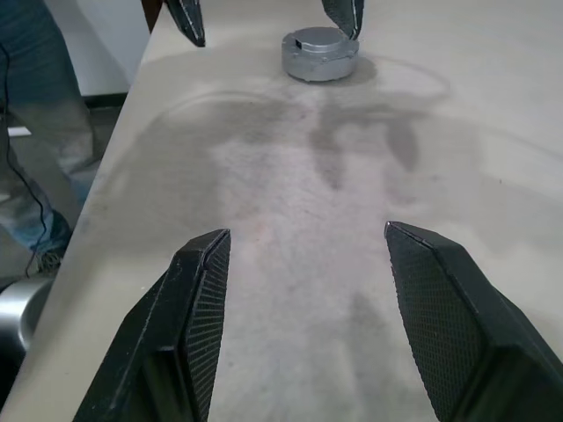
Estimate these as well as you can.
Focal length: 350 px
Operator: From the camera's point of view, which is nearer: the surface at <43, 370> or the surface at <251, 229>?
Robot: The surface at <43, 370> is closest.
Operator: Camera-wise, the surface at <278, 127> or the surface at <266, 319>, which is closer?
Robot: The surface at <266, 319> is nearer the lens.
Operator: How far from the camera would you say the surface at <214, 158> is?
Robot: It's 29.6 centimeters away.
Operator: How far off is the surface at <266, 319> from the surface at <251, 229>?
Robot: 6.9 centimeters or so.
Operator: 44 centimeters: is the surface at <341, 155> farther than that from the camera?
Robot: no
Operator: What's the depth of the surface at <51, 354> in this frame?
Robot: 19.5 centimeters, roughly.
